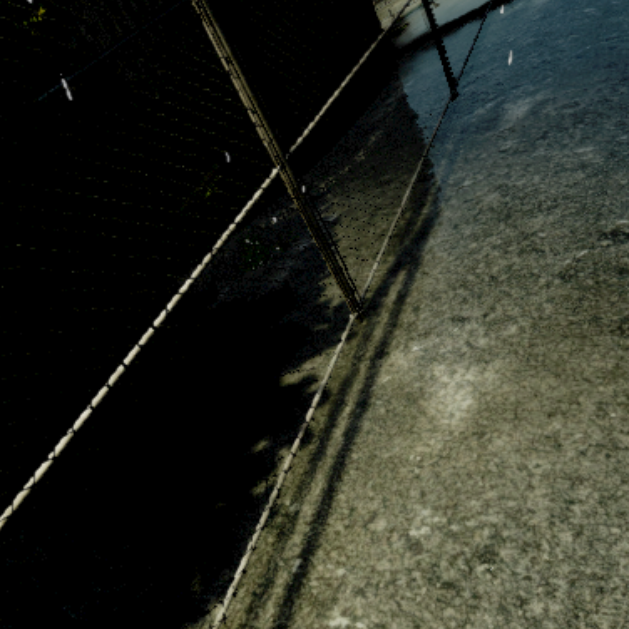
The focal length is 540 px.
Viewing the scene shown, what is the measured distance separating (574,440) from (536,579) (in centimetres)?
80

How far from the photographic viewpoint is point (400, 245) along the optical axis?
5620 mm

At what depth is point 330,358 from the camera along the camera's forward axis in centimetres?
453

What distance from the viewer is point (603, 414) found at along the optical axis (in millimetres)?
3116

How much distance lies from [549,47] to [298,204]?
584cm

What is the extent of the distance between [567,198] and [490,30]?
6.85 metres

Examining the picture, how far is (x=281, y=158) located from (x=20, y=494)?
3.01 m

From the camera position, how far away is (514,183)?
558 cm

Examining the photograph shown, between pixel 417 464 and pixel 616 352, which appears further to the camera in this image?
pixel 616 352

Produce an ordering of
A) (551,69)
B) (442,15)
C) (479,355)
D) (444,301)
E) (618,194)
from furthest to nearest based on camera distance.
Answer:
(442,15) → (551,69) → (618,194) → (444,301) → (479,355)

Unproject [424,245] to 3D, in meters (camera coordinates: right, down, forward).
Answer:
(0.98, -0.61, 5.40)

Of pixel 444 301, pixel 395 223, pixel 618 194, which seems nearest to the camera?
pixel 444 301

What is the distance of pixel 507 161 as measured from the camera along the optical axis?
6030mm

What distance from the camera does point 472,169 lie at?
6.27 m

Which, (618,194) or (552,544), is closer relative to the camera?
(552,544)

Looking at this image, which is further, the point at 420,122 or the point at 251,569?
the point at 420,122

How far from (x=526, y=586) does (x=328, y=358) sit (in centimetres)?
234

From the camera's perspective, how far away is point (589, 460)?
291 centimetres

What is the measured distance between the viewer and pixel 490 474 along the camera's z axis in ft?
9.87

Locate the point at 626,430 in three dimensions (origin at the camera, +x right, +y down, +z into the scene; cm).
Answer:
(157, 62, 300)

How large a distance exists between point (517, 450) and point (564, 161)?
344 centimetres

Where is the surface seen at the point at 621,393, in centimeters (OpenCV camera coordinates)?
(162, 46, 319)

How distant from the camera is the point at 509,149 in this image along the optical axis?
624 centimetres
